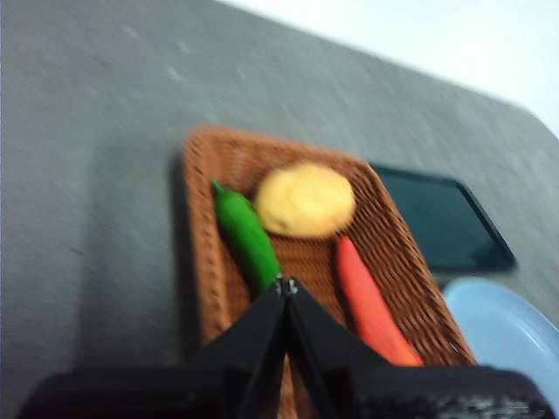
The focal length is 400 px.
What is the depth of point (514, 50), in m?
0.948
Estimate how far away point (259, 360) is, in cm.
8.1
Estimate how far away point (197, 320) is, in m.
0.287
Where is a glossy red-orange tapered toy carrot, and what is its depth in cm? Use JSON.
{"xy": [371, 306], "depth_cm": 31.0}
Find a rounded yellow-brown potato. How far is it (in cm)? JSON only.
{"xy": [303, 202], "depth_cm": 31.9}
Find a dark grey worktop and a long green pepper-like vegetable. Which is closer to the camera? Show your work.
Dark grey worktop: pixel (97, 175), depth ≈ 33.1 cm
Long green pepper-like vegetable: pixel (246, 238), depth ≈ 30.1 cm
Depths: 30.1 < 33.1
Answer: long green pepper-like vegetable
